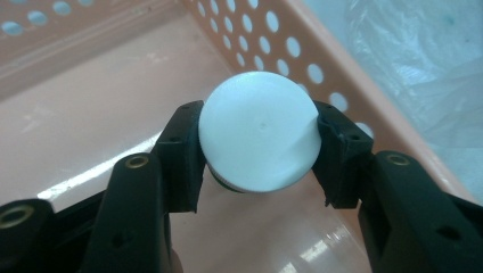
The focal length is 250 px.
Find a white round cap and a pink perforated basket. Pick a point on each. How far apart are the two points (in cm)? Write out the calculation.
White round cap: pixel (259, 137), depth ≈ 7.4 cm
Pink perforated basket: pixel (273, 34), depth ≈ 11.2 cm
Gap across the image ≈ 4.8 cm
Depth gap = 11.2 - 7.4 = 3.8 cm
Distance = √(gap across the image² + depth gap²) = √(4.8² + 3.8²) = 6.1 cm
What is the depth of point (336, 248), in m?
0.15
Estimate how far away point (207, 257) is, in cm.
14.2
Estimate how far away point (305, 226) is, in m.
0.15
